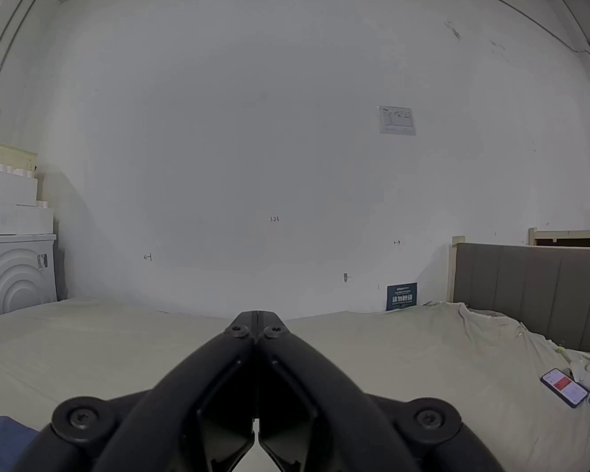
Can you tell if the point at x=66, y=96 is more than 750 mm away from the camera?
yes
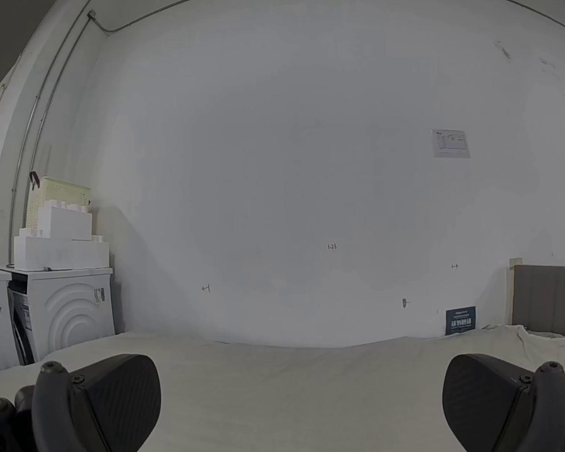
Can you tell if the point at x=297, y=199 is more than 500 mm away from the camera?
yes
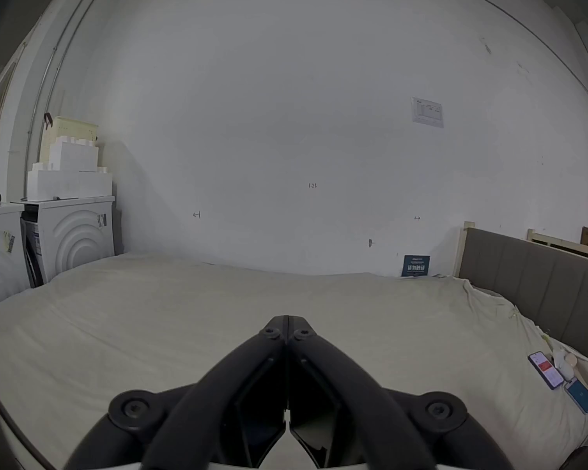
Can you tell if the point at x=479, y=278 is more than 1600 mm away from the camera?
no
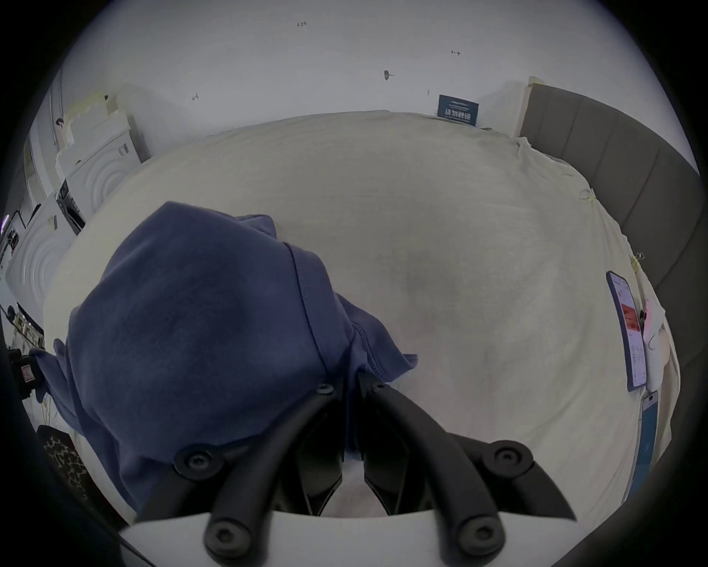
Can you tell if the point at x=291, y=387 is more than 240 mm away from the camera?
no
